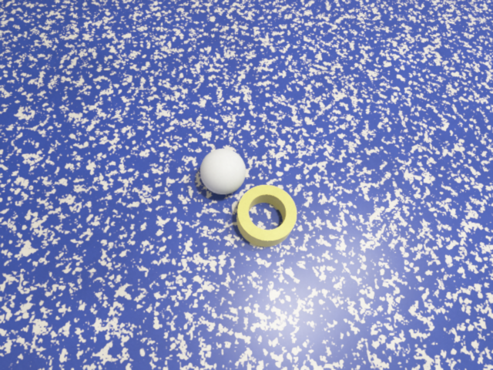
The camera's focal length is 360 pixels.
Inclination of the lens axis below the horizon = 65°
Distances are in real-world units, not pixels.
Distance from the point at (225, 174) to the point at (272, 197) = 48 millimeters
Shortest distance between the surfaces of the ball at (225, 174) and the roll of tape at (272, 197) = 8 millimeters
